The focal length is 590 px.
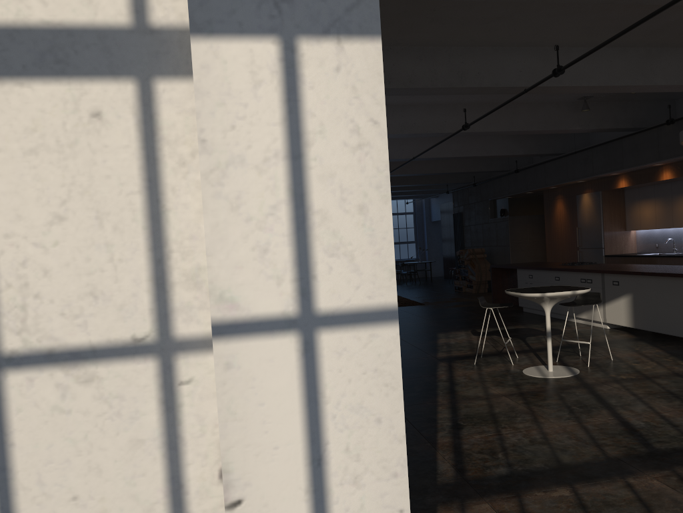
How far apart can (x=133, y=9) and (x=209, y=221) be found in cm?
52

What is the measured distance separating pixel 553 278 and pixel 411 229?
16.2 m

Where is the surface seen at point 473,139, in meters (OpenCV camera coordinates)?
(2.45, -2.98, 13.53)

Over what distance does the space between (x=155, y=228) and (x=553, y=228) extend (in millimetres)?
14597

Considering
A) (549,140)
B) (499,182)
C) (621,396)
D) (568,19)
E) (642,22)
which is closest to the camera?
(642,22)

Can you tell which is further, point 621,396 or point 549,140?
point 549,140

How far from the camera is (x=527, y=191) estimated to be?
1513 centimetres

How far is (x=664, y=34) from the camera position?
7389 mm

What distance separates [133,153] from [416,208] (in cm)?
2582

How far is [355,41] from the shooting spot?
128cm

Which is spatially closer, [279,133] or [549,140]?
[279,133]

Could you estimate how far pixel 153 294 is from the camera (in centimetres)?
134

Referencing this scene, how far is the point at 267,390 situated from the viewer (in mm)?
1261

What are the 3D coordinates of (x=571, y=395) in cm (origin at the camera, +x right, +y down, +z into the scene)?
(198, 122, 570)

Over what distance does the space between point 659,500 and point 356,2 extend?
10.9 feet

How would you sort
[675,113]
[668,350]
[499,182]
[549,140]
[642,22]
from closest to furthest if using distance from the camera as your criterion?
1. [642,22]
2. [668,350]
3. [675,113]
4. [549,140]
5. [499,182]

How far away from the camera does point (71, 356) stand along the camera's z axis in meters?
1.31

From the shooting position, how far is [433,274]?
26705 mm

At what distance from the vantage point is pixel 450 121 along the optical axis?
10.4m

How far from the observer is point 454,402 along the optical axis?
5733 mm

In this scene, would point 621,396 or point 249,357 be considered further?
point 621,396

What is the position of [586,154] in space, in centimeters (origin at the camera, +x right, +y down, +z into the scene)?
(464, -242, 1246)

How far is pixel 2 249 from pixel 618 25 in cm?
739
